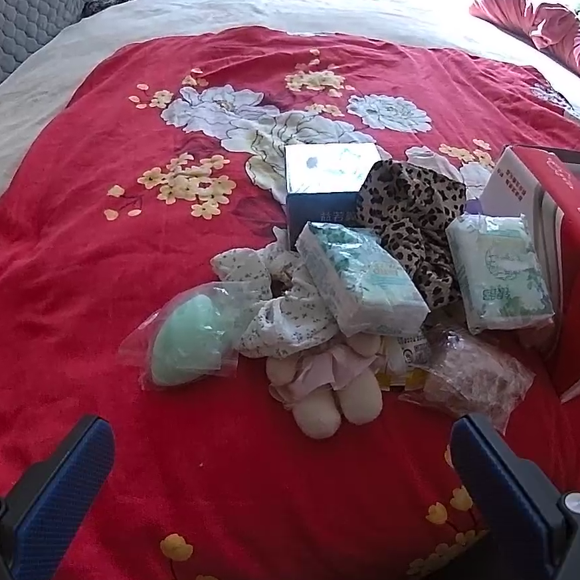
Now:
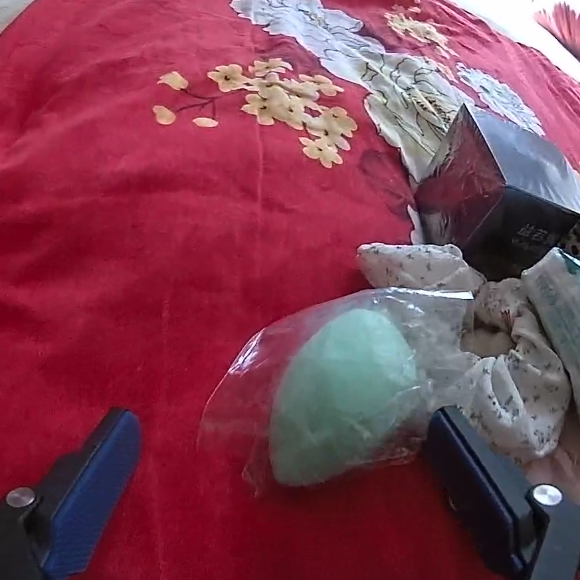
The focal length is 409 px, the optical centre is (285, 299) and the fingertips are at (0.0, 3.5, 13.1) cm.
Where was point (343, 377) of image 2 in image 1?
[177, 329]
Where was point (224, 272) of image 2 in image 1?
[139, 290]
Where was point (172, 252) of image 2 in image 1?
[112, 286]
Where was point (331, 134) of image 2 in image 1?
[216, 196]
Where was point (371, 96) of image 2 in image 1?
[252, 157]
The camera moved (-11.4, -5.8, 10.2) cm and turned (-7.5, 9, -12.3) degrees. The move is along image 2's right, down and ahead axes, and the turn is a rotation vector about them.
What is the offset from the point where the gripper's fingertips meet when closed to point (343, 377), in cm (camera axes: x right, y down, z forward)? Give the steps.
In image 1: (177, 329)
Lens distortion: small
Without the rotation = (177, 329) rotated by (7.5, -9, 12.3) degrees = (106, 244)
Shift in x = 106 - 343 = -237 px
Pixels from centre = 106 - 285 = -179 px
Depth = (focal length * move right - pixels from centre * move ahead) / shift = (409 * (-11.4) - (-179) * 10.2) / (-237) = (-4662.6 - (-1825.8)) / (-237) = -2836.8 / (-237) = 12.0 cm
Right of the camera = (x - centre x) * depth / focal length = (343 - 285) * 12.0 / 409 = 1.7 cm
Down from the camera = (y - centre y) * depth / focal length = (377 - 299) * 12.0 / 409 = 2.3 cm
From the fingertips = (right, down, depth) - fingertips = (1.7, 2.3, 12.0) - (0.0, 3.5, 13.1) = (1.7, -1.2, -1.1) cm
If I closed now, would that point be between the fingertips? maybe
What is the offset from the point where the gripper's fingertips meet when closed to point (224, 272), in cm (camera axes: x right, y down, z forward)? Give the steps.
In image 1: (139, 290)
Lens distortion: too large to triangulate
Depth by eye ~ 14.9 cm
Right of the camera = (x - centre x) * depth / focal length = (224 - 285) * 14.9 / 409 = -2.2 cm
Down from the camera = (y - centre y) * depth / focal length = (272 - 299) * 14.9 / 409 = -1.0 cm
From the fingertips = (right, down, depth) - fingertips = (-2.2, -1.0, 14.9) - (0.0, 3.5, 13.1) = (-2.2, -4.5, 1.8) cm
If I closed now, would that point be between the fingertips? no
